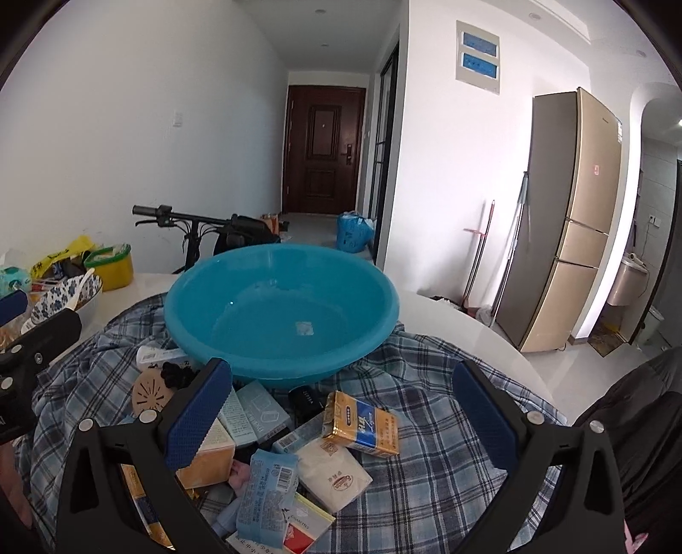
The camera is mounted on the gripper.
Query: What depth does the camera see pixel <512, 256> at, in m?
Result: 1.568 metres.
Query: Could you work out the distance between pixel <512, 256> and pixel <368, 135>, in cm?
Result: 245.9 centimetres.
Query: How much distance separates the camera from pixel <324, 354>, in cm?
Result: 25.9 centimetres.
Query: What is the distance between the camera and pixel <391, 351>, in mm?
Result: 384 millimetres.
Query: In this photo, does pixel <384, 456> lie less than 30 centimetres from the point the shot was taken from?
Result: Yes.
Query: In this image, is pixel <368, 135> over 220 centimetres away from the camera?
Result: Yes.
